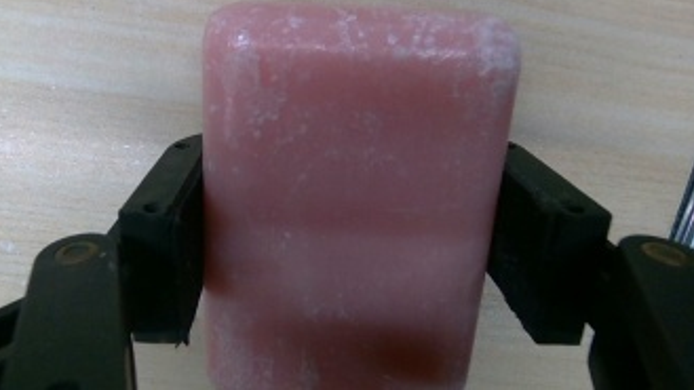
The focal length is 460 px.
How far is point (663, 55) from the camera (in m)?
0.099
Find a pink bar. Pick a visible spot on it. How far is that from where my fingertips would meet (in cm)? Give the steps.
Where the fingertips would meet: at (335, 163), depth ≈ 11.2 cm
Pink bar: at (359, 95), depth ≈ 7.0 cm
Forward = object depth - fingertip depth = 7.0 - 11.2 = -4.2 cm
Right of the fingertips ≈ 0.1 cm
Down from the fingertips ≈ -1.3 cm
Distance = √(forward² + right² + down²) = √((-4.2)² + 0.1² + (-1.3)²) = 4.4 cm
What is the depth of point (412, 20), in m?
0.070
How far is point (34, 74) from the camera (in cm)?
10.3
